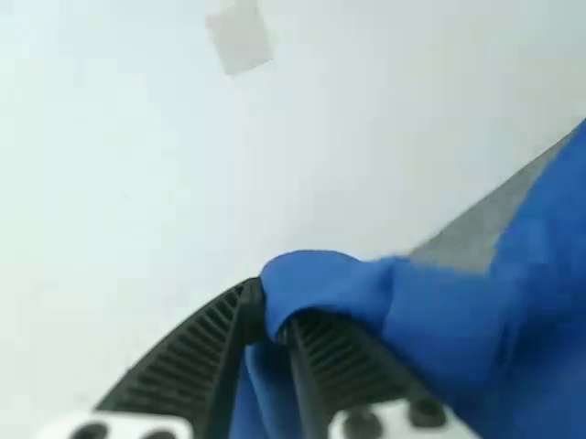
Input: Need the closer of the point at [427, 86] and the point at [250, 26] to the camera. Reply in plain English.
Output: Looks like the point at [250, 26].
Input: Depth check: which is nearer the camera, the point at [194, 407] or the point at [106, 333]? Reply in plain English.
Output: That's the point at [194, 407].
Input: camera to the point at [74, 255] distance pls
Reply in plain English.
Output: I'd estimate 46.2 centimeters.
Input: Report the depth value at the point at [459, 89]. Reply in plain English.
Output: Roughly 53.2 centimeters from the viewpoint.
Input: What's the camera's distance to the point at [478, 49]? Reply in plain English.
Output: 51.8 centimeters or so.
